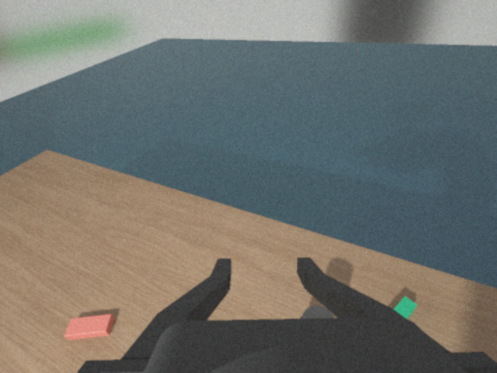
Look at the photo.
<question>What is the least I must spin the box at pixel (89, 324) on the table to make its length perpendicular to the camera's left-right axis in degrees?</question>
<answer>89</answer>
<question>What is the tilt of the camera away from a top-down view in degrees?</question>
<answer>50</answer>
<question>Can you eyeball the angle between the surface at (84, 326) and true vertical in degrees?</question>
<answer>90</answer>
